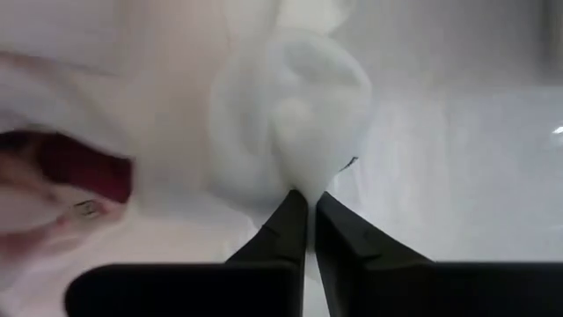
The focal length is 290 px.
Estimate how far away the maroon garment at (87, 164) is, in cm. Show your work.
Actual span ≈ 2.0 cm
Opposite edges: (79, 186), (93, 149)
Apparent span = √((93 - 79)² + (186 - 149)²) = 40 px
Depth = focal length · actual span / apparent span = 290 · 2.0 / 40 = 14.5 cm
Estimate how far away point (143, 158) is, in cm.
15.9
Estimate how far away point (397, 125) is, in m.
0.18
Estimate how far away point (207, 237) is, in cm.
17.6
